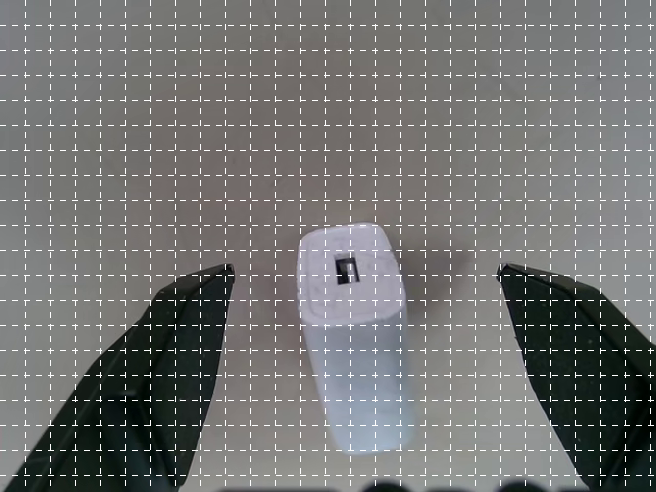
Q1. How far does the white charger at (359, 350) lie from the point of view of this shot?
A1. 8.5 cm.

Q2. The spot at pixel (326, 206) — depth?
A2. 10.5 cm.

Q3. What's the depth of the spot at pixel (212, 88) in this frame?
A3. 8.8 cm.

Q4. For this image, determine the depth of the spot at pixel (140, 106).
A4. 9.0 cm.

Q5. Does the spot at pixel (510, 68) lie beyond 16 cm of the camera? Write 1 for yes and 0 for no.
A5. 0

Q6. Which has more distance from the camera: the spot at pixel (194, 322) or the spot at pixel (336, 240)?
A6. The spot at pixel (336, 240).

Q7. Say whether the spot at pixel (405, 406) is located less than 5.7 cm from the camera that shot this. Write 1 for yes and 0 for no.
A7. 0

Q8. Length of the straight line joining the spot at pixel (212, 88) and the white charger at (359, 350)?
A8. 6.5 cm.

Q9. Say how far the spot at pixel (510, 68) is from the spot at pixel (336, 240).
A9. 5.6 cm.

